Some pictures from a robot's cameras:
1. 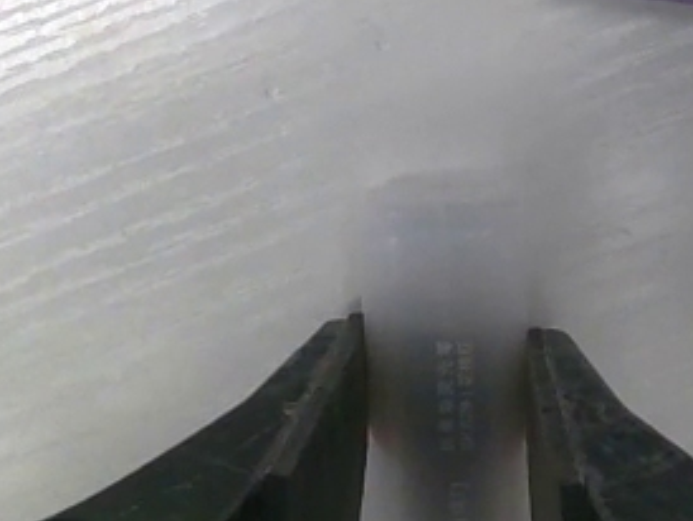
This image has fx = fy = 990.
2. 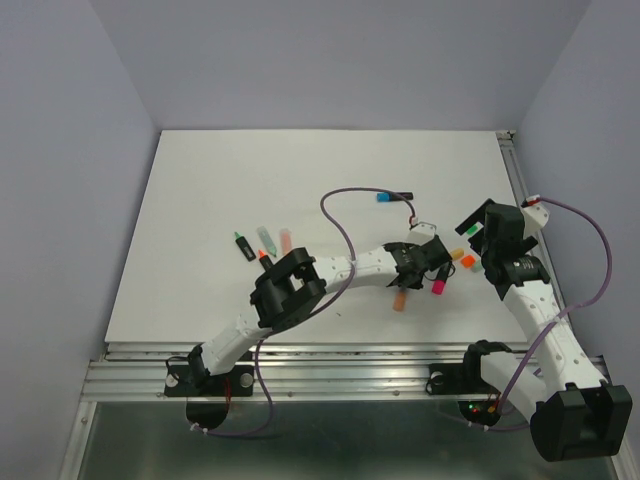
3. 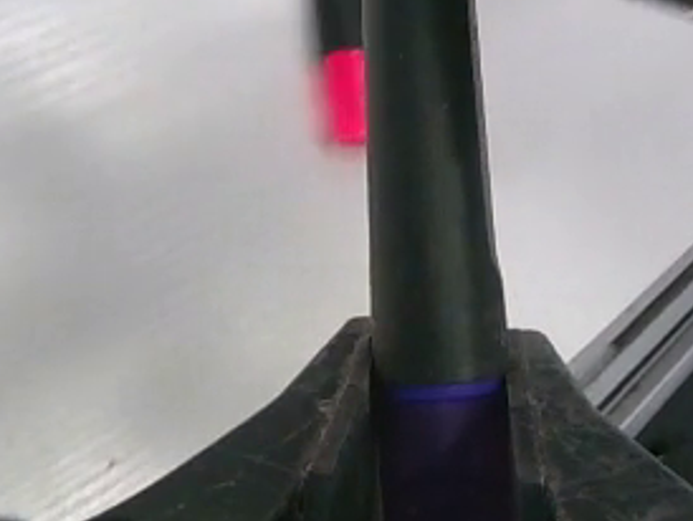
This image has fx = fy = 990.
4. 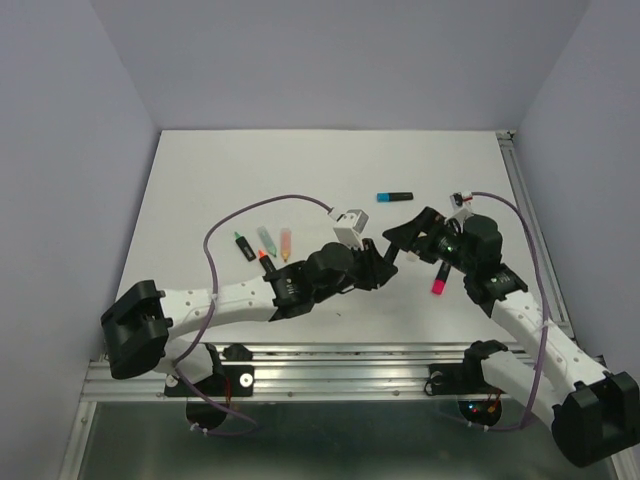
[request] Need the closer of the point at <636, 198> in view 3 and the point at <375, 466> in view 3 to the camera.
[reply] The point at <375, 466> in view 3 sits closer.
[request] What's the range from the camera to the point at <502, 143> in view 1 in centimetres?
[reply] Approximately 14.0 cm.
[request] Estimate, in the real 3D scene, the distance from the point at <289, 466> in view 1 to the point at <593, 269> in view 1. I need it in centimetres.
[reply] About 6.9 cm.
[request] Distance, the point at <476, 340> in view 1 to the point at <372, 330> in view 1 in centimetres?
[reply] It's about 1.5 cm.
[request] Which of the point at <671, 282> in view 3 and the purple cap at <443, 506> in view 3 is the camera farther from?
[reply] I think the point at <671, 282> in view 3.
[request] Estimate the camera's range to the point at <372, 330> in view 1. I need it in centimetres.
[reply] It's about 14.8 cm away.
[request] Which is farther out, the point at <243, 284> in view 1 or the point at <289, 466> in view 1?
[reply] the point at <243, 284> in view 1
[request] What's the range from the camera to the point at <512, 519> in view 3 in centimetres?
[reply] I'd say 11.8 cm.
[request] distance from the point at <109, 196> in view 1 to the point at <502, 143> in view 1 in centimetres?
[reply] My estimate is 5.6 cm.
